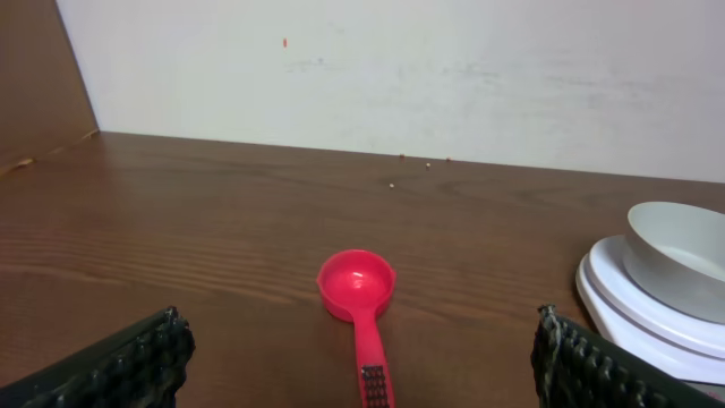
- Distance from the end of the fingers to the scoop at pixel (356,278), please. (Unit: mm)
- 236 millimetres
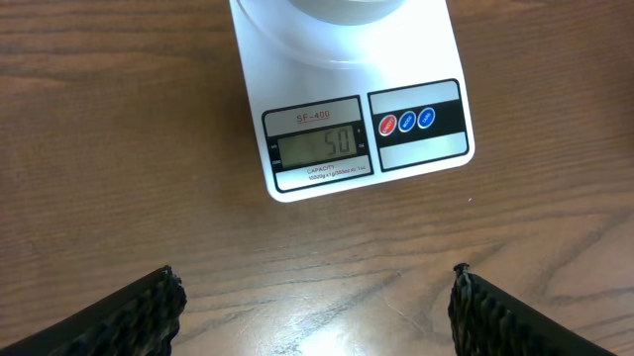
- Distance from the end of the fingers to the scale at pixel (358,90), please. (Unit: mm)
- 157 millimetres
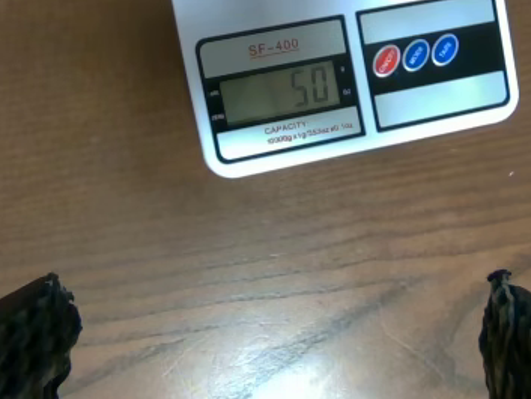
- Distance from the end of the fingers to the scale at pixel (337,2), please. (Unit: mm)
- 158 millimetres
